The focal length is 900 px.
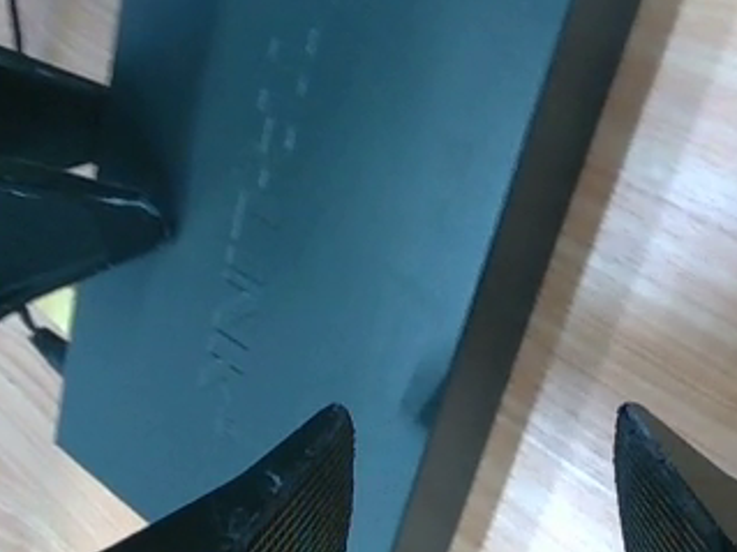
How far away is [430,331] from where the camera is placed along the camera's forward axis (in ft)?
0.50

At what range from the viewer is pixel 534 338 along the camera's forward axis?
16.8cm

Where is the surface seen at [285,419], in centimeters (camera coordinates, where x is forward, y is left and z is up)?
(17.8, 1.6, -2.8)

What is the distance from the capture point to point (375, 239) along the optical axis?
6.19 inches

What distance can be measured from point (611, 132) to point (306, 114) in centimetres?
5.4

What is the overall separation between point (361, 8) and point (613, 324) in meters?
0.07

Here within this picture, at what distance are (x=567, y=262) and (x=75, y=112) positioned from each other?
0.11 meters

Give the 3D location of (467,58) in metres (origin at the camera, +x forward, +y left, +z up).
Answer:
(0.140, -0.016, 0.034)

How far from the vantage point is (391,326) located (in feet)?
0.52

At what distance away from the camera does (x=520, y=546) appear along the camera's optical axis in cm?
17.7

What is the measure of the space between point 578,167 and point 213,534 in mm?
94

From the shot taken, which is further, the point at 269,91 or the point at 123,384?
the point at 123,384

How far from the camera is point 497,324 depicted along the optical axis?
0.16 m

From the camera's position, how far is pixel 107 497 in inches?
10.43

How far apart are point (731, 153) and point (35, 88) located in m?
0.14

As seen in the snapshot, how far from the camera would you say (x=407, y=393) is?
15.7 cm

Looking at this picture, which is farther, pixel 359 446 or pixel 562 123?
pixel 359 446

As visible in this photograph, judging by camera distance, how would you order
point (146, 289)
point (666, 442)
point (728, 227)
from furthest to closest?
point (146, 289) > point (728, 227) > point (666, 442)

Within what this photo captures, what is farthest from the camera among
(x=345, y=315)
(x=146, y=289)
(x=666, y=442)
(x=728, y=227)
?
(x=146, y=289)

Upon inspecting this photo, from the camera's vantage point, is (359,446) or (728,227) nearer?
(728,227)

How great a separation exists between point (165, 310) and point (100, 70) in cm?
7.7

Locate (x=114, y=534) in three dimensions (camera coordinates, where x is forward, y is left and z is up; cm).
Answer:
(26.5, 7.2, -7.4)

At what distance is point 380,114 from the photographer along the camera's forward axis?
15.3 centimetres
